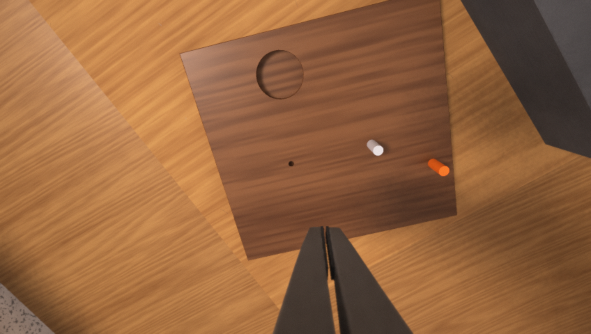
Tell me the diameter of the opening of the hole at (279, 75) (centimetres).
3.3 centimeters
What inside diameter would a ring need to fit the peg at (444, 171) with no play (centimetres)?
0.7 centimeters
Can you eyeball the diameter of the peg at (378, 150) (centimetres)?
0.7 centimeters
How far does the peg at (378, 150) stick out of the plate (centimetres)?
1.8 centimeters
